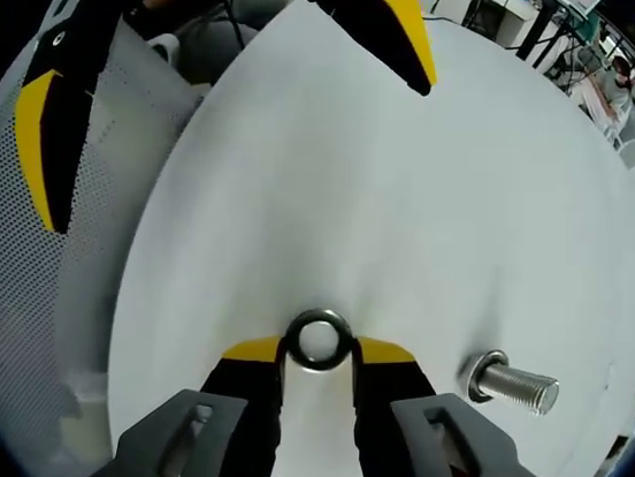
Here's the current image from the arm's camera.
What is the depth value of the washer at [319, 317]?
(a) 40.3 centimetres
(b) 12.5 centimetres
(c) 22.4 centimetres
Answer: b
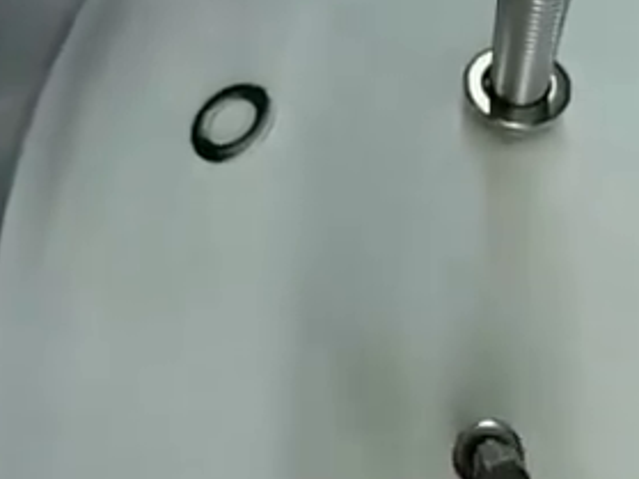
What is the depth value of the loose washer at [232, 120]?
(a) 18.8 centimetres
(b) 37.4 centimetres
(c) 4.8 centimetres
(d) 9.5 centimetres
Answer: a
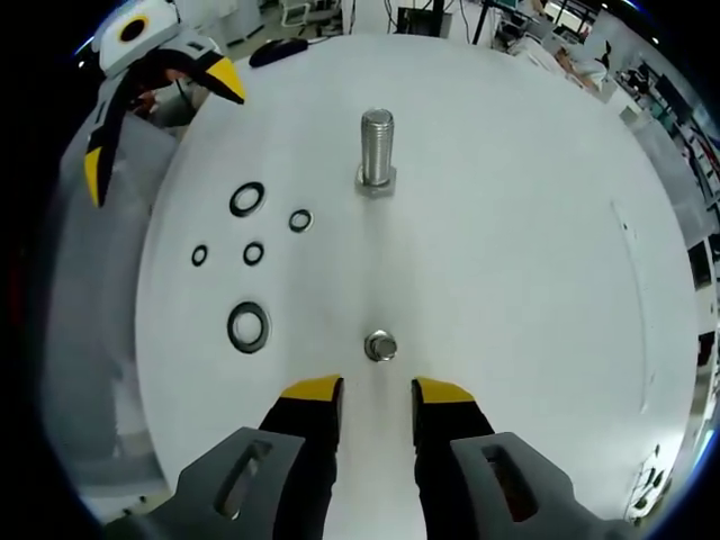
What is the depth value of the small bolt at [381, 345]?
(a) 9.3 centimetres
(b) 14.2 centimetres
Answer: b
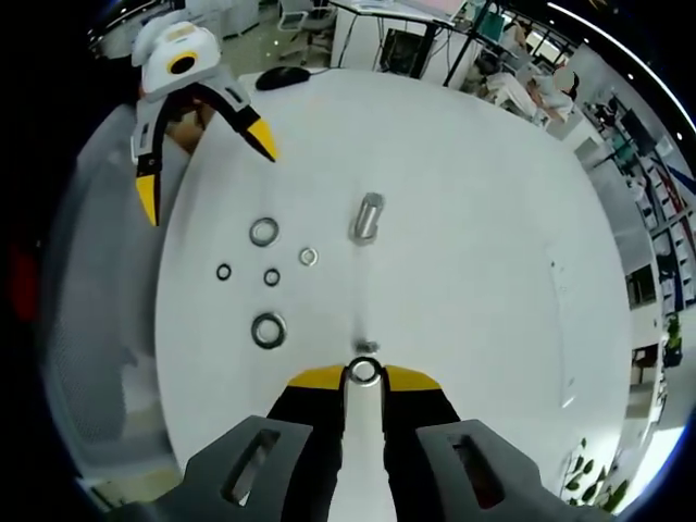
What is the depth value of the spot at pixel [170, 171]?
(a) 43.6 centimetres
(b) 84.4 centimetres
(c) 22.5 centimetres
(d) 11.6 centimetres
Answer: c
